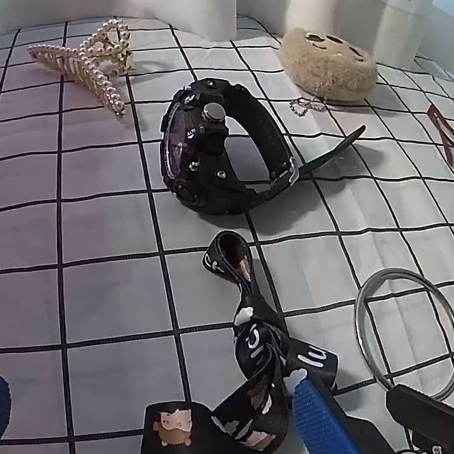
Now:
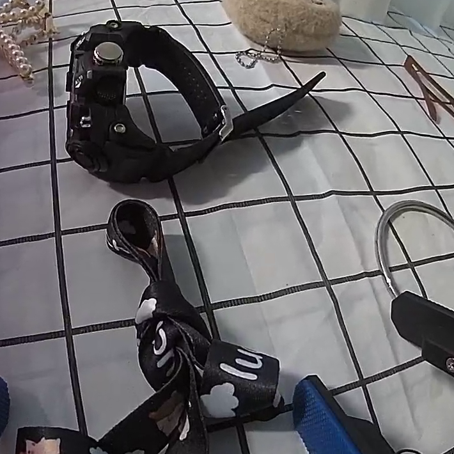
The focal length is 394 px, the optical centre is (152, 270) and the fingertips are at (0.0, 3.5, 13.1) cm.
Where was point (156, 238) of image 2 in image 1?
[244, 262]
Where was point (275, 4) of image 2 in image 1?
[325, 62]
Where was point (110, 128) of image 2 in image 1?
[214, 174]
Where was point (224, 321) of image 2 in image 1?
[292, 326]
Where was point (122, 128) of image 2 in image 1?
[223, 174]
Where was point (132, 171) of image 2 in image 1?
[223, 207]
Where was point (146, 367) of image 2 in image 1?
[240, 358]
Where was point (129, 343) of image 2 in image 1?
[225, 340]
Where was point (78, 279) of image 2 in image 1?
[181, 291]
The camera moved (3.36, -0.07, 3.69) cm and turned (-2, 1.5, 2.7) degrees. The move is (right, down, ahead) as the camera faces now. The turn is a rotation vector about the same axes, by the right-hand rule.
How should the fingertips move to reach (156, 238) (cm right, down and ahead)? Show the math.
In image 1: (244, 262)
Lens distortion: small
Without the rotation = (244, 262) rotated by (2, -1.5, -2.7) degrees = (233, 244)
Shift in x = 233 - 156 = 77 px
Pixels from centre = 233 - 152 = 81 px
Depth = (focal length * move right - pixels from centre * move ahead) / shift = (394 * 3.36 - 81 * 3.69) / 77 = (1323.84 - 298.89) / 77 = 1024.95 / 77 = 13.3 cm
Right of the camera = (x - centre x) * depth / focal length = (156 - 152) * 13.3 / 394 = 0.1 cm
Down from the camera = (y - centre y) * depth / focal length = (238 - 270) * 13.3 / 394 = -1.1 cm
From the fingertips = (right, down, depth) - fingertips = (0.1, -1.1, 13.3) - (0.0, 3.5, 13.1) = (0.1, -4.6, 0.2) cm
Would closing now pinch that exact spot? no
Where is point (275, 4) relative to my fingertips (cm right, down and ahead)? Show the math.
In image 1: (325, 62)
Lens distortion: too large to triangulate
Estimated depth ~ 18.0 cm
Right of the camera ~ 7.1 cm
Down from the camera ~ -15.2 cm
From the fingertips = (right, down, depth) - fingertips = (7.1, -15.2, 18.0) - (0.0, 3.5, 13.1) = (7.1, -18.7, 4.9) cm
Would closing now pinch that exact spot? no
